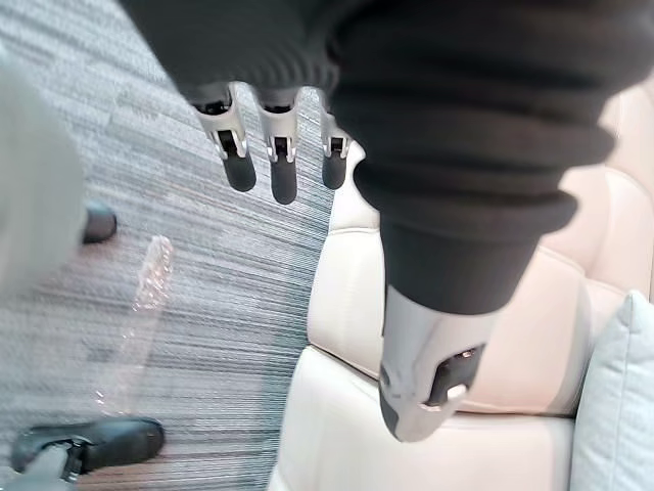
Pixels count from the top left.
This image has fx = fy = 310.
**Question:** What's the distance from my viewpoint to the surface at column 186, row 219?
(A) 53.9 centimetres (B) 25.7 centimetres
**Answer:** A

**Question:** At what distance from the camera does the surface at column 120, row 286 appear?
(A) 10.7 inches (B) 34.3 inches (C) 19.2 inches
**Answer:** C

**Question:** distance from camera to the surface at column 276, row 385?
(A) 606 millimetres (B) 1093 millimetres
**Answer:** A

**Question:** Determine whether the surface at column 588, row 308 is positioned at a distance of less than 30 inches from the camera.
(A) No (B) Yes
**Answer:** B

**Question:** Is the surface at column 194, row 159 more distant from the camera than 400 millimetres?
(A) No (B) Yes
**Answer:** B

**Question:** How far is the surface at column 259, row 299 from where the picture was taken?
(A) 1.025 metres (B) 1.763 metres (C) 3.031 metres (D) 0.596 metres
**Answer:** D

